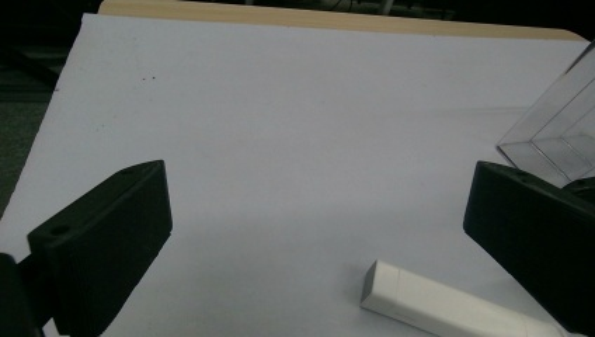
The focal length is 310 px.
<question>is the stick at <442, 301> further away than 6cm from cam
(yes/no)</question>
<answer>Yes.</answer>
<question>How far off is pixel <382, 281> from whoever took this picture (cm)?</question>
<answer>14.4cm.</answer>
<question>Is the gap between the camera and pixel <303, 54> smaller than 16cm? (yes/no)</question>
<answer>No.</answer>
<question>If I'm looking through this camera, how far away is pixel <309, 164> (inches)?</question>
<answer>8.4in.</answer>
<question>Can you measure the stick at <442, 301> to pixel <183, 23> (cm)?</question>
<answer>32.8cm.</answer>
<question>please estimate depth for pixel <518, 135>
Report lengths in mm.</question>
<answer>253mm.</answer>
